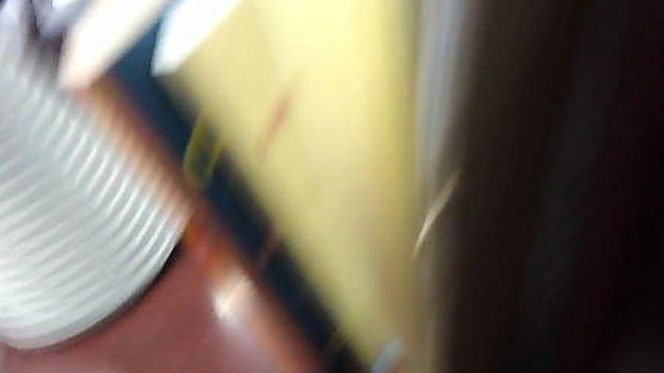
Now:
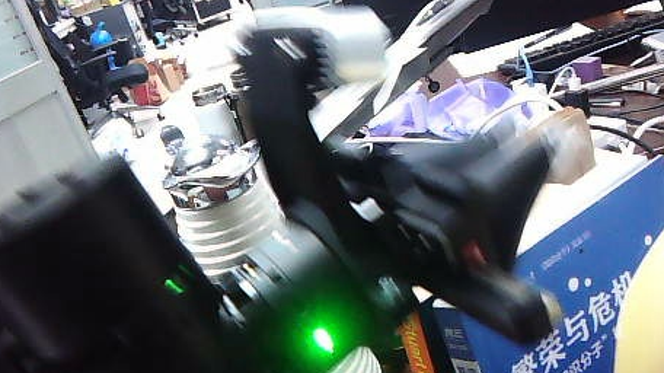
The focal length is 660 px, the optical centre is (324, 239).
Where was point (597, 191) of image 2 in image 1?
out of view
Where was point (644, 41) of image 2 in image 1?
out of view
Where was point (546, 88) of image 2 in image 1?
out of view
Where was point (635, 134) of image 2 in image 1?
out of view
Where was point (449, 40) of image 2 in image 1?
out of view
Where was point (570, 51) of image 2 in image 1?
out of view
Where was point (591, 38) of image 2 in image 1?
out of view
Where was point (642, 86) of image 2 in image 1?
out of view
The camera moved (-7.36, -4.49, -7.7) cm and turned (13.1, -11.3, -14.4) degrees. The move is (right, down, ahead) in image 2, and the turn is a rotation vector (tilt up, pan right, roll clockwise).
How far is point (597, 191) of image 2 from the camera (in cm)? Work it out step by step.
Match in image 1: out of view, so can't triangulate
Depth by eye ≈ 34.0 cm
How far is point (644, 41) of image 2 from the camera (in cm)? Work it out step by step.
Match in image 1: out of view, so can't triangulate
Depth by eye ≈ 103.3 cm
